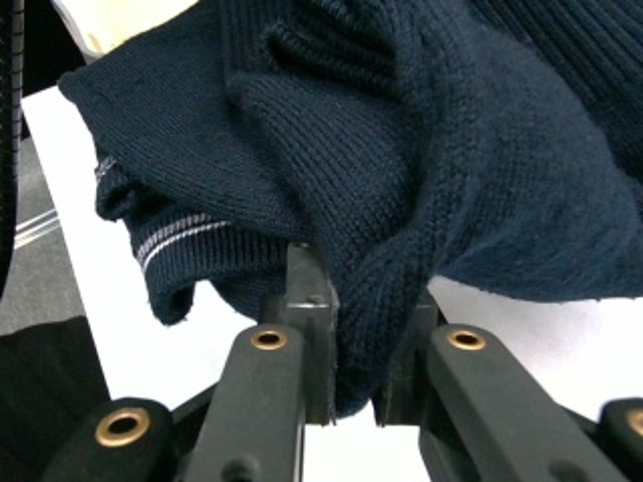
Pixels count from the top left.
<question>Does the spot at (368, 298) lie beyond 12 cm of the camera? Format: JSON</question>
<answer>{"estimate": false}</answer>
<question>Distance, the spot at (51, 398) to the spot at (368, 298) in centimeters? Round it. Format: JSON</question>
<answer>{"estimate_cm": 34}</answer>
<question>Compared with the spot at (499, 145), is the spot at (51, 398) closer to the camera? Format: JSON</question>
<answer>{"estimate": false}</answer>
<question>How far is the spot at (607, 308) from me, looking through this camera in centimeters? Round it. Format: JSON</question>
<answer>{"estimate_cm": 23}</answer>
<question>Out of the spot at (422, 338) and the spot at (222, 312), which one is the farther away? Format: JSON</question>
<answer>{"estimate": "spot at (222, 312)"}</answer>
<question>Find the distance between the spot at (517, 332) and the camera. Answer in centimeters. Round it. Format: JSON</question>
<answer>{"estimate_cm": 22}</answer>
